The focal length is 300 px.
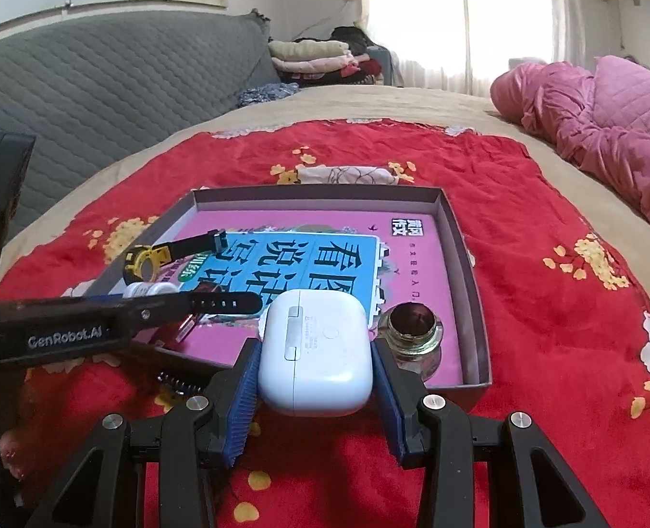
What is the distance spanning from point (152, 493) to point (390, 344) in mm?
160

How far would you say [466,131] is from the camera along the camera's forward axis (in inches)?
20.52

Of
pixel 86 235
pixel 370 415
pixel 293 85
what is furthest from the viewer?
pixel 293 85

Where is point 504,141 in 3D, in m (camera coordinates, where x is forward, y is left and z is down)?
(0.498, -0.376, -0.257)

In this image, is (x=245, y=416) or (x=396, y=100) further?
(x=396, y=100)

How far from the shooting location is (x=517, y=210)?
12.43 inches

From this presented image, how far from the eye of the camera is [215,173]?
42.7 centimetres

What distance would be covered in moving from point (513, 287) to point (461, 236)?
2.52 inches

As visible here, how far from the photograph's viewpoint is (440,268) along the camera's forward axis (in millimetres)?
230

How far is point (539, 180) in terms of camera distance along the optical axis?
1.347 ft

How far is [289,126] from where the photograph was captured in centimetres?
64.5

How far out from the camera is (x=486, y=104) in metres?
1.091

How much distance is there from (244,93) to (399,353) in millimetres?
1515

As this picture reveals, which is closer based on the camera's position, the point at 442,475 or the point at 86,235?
the point at 442,475

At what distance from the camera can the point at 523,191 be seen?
1.138 ft

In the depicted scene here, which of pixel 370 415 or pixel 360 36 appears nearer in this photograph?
pixel 370 415

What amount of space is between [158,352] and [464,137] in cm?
60.1

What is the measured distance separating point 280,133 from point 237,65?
3.386ft

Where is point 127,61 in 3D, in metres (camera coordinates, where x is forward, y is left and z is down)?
(0.640, 0.644, -0.673)

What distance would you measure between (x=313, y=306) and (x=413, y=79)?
112.93 inches

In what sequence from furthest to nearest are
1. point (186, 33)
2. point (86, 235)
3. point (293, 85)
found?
point (293, 85), point (186, 33), point (86, 235)

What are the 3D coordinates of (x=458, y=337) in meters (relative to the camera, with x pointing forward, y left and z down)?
(0.173, -0.086, 0.047)

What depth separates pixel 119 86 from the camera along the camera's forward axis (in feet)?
2.107
